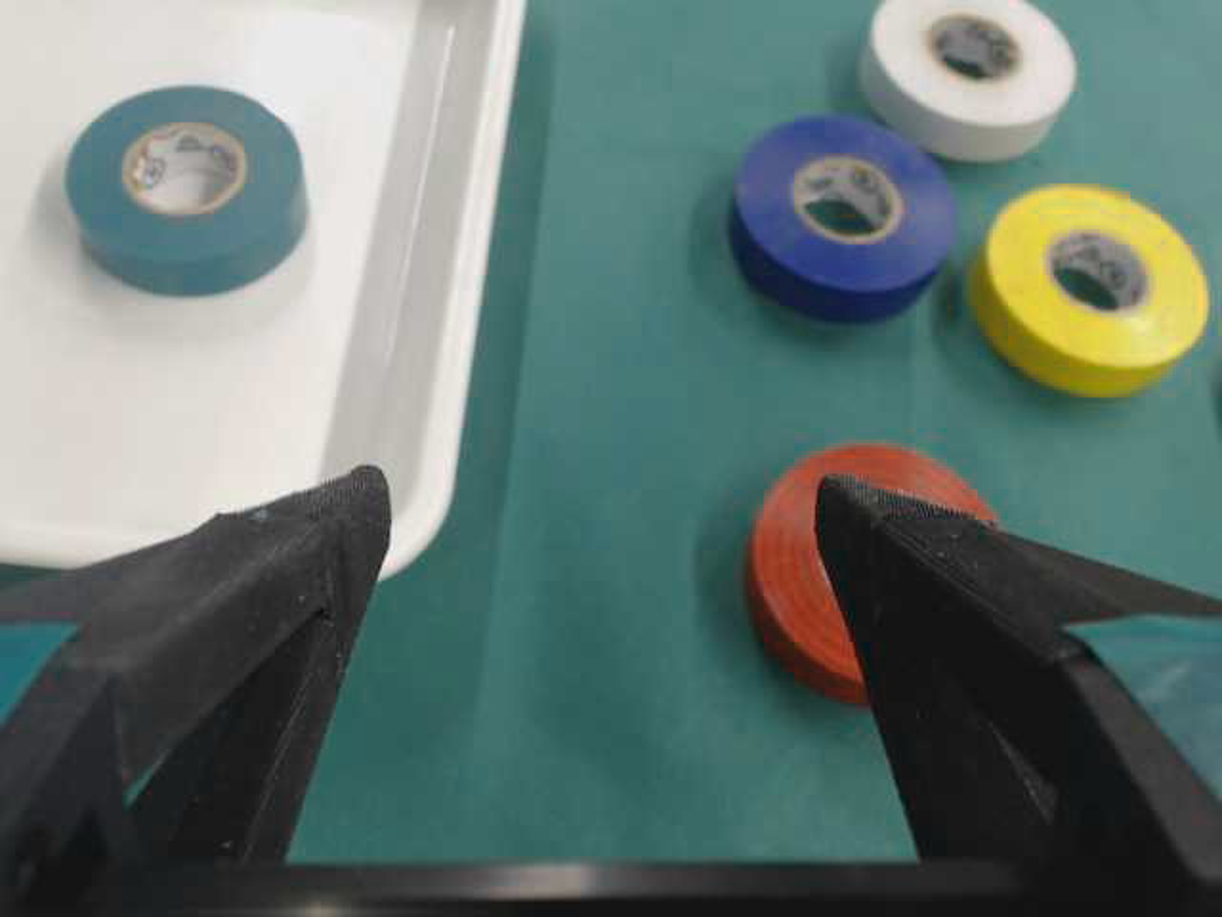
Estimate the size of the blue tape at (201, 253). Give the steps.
True size ~ 6.8 cm
Edges: (71, 205), (302, 177)
Size in the image = sqrt((302 - 71)**2 + (205 - 177)**2) = 233 px
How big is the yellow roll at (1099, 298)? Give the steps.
True size ~ 7.1 cm
Edges: (990, 233), (1187, 351)
Size in the image = sqrt((1187 - 990)**2 + (351 - 233)**2) = 230 px
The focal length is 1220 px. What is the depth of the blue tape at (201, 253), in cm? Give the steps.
Distance from the camera = focal length * true size / size in the image = 1220 * 6.8 / 233 = 35.6 cm
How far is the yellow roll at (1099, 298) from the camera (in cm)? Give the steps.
Distance from the camera = focal length * true size / size in the image = 1220 * 7.1 / 230 = 37.7 cm
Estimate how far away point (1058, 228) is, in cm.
40.2
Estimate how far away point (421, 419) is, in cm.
32.4
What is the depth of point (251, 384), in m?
0.360
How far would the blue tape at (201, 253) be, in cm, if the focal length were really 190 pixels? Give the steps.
Distance from the camera = focal length * true size / size in the image = 190 * 6.8 / 233 = 5.5 cm
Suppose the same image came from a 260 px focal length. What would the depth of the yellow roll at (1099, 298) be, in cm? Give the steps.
Distance from the camera = focal length * true size / size in the image = 260 * 7.1 / 230 = 8.0 cm
